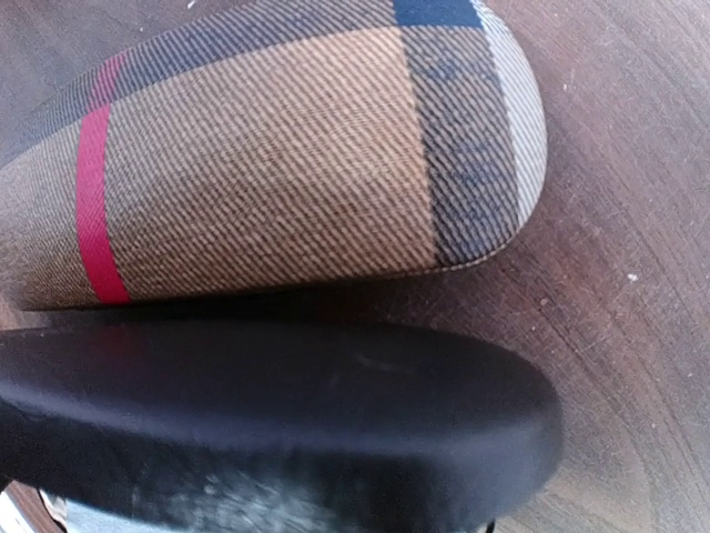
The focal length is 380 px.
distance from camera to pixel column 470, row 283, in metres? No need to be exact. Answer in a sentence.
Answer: In this image, the depth of pixel column 470, row 283 is roughly 0.09 m.
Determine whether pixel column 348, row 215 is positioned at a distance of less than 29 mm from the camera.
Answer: No
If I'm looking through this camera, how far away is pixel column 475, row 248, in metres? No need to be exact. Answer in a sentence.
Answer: Pixel column 475, row 248 sits 0.06 m from the camera.
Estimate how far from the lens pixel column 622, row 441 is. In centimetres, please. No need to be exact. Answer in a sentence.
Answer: From where the picture was taken, pixel column 622, row 441 is about 9 cm away.
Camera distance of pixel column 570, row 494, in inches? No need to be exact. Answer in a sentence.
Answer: The camera sees pixel column 570, row 494 at a depth of 4 in.
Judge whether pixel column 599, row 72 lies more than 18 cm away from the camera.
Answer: No
